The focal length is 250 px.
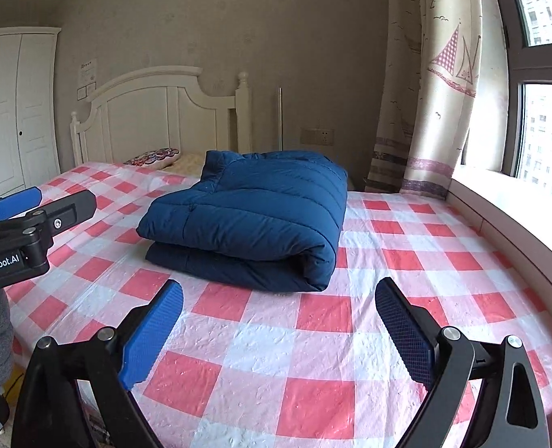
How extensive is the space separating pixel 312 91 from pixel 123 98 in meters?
1.199

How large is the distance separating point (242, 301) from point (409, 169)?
0.504 m

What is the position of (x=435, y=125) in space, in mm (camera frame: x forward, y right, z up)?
(458, 369, 224)

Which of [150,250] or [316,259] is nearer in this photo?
[316,259]

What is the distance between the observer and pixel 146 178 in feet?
2.194

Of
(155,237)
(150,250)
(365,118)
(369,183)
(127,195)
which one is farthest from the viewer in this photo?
(365,118)

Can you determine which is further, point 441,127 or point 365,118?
point 365,118

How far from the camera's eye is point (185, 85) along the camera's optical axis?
1.170 metres

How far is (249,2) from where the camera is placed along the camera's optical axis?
0.948m

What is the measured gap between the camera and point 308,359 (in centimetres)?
19.3

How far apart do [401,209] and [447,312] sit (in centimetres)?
31.1

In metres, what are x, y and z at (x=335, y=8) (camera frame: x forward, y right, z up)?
(0.891, 0.303, 1.100)

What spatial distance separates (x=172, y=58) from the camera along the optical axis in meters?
1.142

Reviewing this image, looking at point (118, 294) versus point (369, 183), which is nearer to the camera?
point (118, 294)

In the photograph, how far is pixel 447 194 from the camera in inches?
20.86

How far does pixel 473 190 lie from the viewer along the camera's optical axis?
422 millimetres

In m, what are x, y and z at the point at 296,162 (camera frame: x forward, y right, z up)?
(0.387, 0.032, 0.098)

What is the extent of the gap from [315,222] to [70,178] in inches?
29.91

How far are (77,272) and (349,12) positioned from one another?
146.5 centimetres

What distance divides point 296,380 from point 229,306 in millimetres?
112

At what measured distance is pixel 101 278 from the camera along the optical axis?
0.286m

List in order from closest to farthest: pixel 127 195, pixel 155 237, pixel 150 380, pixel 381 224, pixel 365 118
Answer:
1. pixel 150 380
2. pixel 155 237
3. pixel 381 224
4. pixel 127 195
5. pixel 365 118

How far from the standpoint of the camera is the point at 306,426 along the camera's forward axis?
13.5cm
